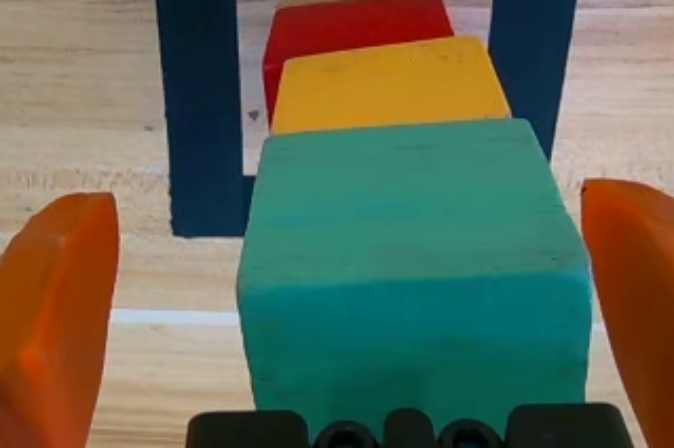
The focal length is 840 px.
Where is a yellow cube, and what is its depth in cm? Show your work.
Location: (440, 79)
Endpoints: (279, 92), (496, 75)
Apparent size = √((496 - 279)² + (92 - 75)²) = 218 px
Physical size ≈ 3.8 cm
Depth = focal length · physical size / apparent size = 840 · 3.8 / 218 = 14.6 cm
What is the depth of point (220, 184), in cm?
22.9
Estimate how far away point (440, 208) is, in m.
0.112
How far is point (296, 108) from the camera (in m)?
0.141
